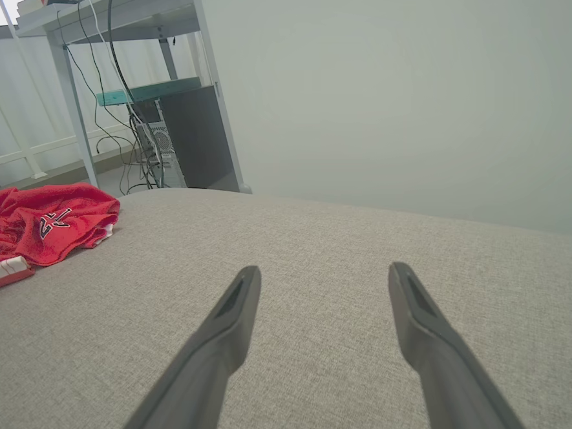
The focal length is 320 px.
[INFO] the spot at (521, 388) depth (from camera): 13.8 centimetres
[INFO] shallower of the spot at (431, 192) and the garment at pixel (30, 223): The garment at pixel (30, 223)
[INFO] range offset the spot at (72, 114) behind the spot at (557, 333): 133.6 centimetres
[INFO] range to the spot at (489, 230): 29.1 centimetres
[INFO] measured depth of the spot at (48, 359): 22.3 centimetres
